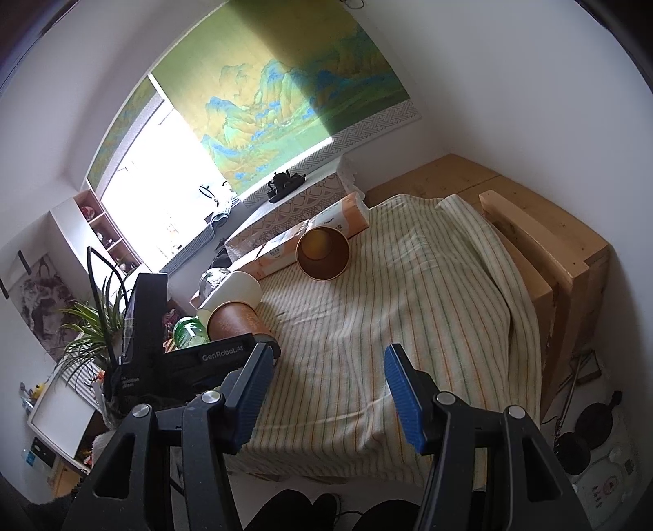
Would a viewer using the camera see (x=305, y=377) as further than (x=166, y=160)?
No

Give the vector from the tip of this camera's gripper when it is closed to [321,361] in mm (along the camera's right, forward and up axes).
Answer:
(-7, 107, -39)

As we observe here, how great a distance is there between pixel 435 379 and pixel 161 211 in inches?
140.84

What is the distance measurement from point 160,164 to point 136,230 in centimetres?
86.1

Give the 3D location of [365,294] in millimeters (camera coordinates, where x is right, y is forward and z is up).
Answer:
(41, 279, -13)

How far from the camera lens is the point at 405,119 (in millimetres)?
1393

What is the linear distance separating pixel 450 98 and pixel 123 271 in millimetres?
3293

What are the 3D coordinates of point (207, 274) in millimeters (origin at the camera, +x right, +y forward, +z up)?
(-235, 450, 16)

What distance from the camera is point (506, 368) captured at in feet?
0.456

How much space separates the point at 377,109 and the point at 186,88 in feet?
4.823

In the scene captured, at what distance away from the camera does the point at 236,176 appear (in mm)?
1747

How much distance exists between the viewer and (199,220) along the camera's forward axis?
9.066 feet

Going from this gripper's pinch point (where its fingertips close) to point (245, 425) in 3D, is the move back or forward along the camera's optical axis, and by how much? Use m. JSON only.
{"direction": "back", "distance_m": 0.058}

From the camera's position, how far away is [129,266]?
7.365 feet

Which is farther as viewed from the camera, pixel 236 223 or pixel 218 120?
pixel 236 223

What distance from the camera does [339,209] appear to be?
408 millimetres

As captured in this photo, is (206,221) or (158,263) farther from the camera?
(158,263)

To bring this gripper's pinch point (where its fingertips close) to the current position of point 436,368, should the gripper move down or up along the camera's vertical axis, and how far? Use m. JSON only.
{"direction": "down", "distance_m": 0.023}

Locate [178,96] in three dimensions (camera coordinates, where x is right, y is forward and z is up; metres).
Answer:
(-1.175, 1.303, 1.472)

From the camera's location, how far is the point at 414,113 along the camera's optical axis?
135.6 cm

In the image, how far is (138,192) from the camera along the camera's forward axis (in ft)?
8.257

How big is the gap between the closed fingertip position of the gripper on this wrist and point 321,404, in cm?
9.4

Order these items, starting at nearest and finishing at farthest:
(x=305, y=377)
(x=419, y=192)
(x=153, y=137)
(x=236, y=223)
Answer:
1. (x=305, y=377)
2. (x=419, y=192)
3. (x=236, y=223)
4. (x=153, y=137)

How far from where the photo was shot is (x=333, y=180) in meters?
1.038

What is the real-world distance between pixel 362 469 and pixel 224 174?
6.741 ft

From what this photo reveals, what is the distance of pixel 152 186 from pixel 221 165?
166.6cm

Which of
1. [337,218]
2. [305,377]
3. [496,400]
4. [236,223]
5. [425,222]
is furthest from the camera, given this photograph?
[236,223]
